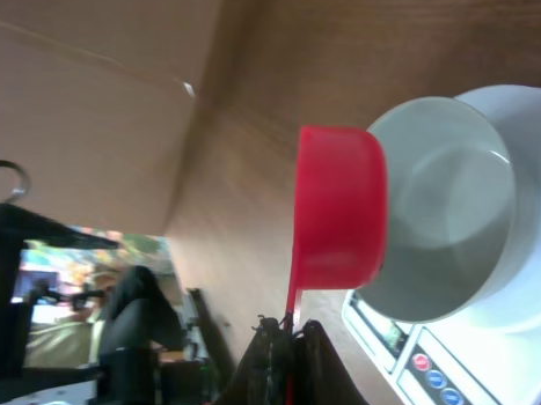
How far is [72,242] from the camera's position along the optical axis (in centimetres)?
29.4

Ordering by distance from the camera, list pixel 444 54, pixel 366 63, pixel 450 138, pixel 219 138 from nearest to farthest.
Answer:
pixel 450 138
pixel 444 54
pixel 366 63
pixel 219 138

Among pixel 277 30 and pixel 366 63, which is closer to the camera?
pixel 366 63

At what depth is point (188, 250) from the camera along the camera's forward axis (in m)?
0.816

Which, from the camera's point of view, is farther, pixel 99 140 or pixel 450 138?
pixel 99 140

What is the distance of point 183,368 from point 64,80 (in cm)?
66.1

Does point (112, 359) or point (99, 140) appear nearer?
point (112, 359)

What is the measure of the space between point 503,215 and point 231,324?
18.12 inches

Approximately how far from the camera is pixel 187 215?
862mm

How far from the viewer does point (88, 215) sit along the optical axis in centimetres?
97.2

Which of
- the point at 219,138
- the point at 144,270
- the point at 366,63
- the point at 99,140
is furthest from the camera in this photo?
the point at 144,270

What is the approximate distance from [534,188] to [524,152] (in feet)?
0.074

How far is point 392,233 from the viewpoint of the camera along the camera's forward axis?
0.247 m

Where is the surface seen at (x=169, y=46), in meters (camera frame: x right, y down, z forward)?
(-0.228, -0.356, 0.873)

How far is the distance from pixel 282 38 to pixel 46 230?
16.65 inches

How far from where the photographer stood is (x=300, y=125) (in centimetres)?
47.7

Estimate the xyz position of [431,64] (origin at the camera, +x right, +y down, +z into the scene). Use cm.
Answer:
(13.4, -11.6, 30.3)

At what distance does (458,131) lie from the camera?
20.7 cm

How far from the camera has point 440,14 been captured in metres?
0.301

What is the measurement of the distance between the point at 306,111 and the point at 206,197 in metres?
0.351

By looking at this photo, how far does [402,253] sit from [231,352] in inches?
15.67

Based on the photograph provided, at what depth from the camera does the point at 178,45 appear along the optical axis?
879mm

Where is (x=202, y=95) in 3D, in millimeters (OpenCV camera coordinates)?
(-160, -254, 904)
